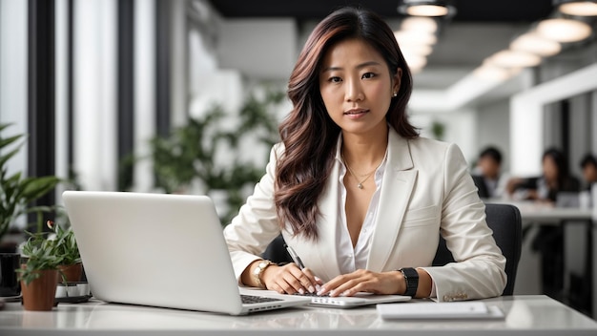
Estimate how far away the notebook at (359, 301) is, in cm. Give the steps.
Opposite edges: (310, 302), (410, 299)
Real size ≈ 22.7 cm
Apparent size = sqrt((410 - 310)^2 + (302 - 299)^2) = 100 px
Focal length ≈ 840 px
Depth = focal length * real size / apparent size = 840 * 22.7 / 100 = 190.7 cm
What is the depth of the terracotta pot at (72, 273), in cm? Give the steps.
Opposite edges: (58, 272), (82, 272)
Real size ≈ 5.8 cm
Apparent size = 82 - 58 = 24 px
Depth = focal length * real size / apparent size = 840 * 5.8 / 24 = 203.0 cm
